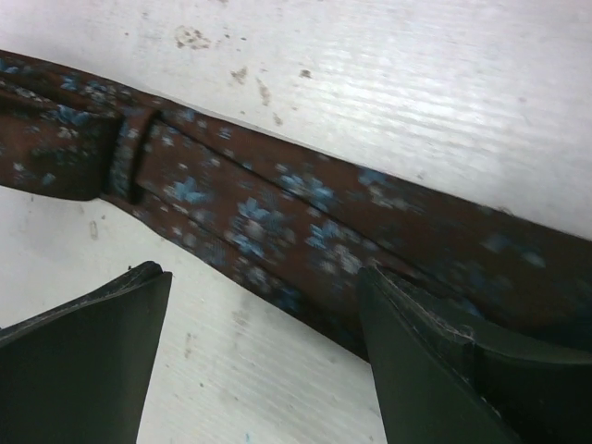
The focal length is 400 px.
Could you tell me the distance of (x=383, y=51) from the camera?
0.517 ft

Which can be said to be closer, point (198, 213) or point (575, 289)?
point (575, 289)

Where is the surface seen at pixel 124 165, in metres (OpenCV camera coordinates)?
(-0.087, -0.029, 0.197)

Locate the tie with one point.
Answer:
[268, 213]

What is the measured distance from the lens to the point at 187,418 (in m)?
0.211

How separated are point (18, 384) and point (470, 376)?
0.074m

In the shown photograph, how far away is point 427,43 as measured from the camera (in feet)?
0.495

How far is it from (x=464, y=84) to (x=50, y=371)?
0.495ft

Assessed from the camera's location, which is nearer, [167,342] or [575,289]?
[575,289]

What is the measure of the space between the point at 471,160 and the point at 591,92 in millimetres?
40

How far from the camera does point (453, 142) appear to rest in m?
0.150

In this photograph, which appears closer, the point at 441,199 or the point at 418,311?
the point at 418,311

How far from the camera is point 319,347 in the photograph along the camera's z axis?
17.7 centimetres

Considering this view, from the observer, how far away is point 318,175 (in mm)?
167

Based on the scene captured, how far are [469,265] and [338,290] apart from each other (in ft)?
0.164

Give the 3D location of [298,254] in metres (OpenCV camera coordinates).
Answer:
(0.001, 0.014, 0.171)

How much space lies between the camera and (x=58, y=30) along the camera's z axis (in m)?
0.232

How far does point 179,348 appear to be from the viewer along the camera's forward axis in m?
0.210
